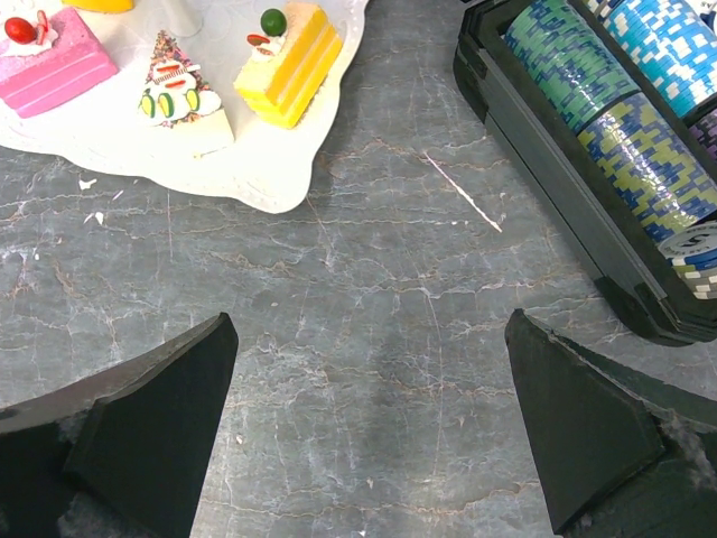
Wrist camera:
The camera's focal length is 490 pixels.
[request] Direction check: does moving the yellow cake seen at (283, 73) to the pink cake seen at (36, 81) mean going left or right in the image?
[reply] left
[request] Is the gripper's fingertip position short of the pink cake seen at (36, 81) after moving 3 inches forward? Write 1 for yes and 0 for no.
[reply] 1
